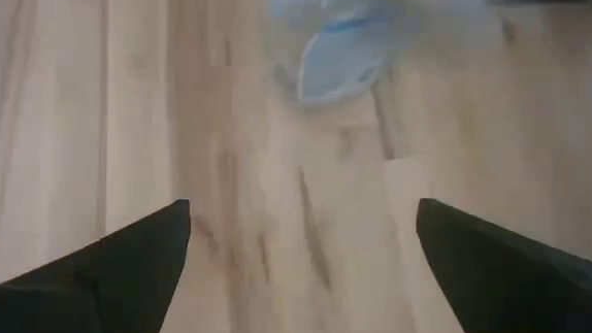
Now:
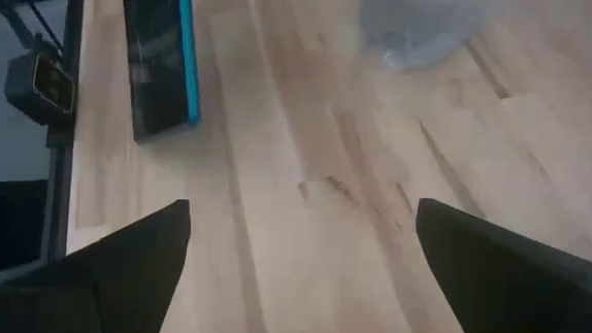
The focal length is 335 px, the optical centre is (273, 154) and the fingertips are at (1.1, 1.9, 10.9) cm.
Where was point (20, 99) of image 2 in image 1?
out of view
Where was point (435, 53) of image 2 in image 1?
[339, 93]
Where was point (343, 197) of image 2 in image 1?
[205, 241]
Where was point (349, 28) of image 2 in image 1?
[257, 40]
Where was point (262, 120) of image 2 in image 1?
[144, 134]
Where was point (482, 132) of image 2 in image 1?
[357, 192]
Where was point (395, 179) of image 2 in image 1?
[259, 230]
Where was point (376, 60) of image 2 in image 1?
[278, 89]
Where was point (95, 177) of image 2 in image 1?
out of view
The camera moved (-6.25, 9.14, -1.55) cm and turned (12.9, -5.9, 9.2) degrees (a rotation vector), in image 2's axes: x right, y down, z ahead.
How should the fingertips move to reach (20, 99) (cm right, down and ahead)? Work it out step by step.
Same point in image 1: out of view, so can't triangulate
Estimated depth ≈ 26.2 cm
Right of the camera ≈ -20.1 cm
Down from the camera ≈ -4.4 cm
Offset = (right, down, depth) − fingertips = (-20.1, -4.4, 26.2) − (1.1, 1.9, 10.9) = (-21.2, -6.3, 15.3) cm
Between the fingers? no
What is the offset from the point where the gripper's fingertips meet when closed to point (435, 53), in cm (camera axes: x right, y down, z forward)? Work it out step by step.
Same point in image 1: (339, 93)
Lens distortion: small
Without the rotation = (339, 93) rotated by (-12.9, 5.9, -9.2) degrees = (369, 156)
Shift in y = 156 − 53 = 103 px
Pixels from centre = 156 − 154 = 2 px
Depth = (focal length × move down − pixels from centre × move ahead) / shift = (335 × 9.14 − 2 × (-1.55)) / 103 = (3061.9 − (-3.1)) / 103 = 3065 / 103 = 29.8 cm
Right of the camera ≈ 14.5 cm
Down from the camera ≈ -9.1 cm
Offset = (right, down, depth) − fingertips = (14.5, -9.1, 29.8) − (1.1, 1.9, 10.9) = (13.4, -11.0, 18.9) cm
Between the fingers? no
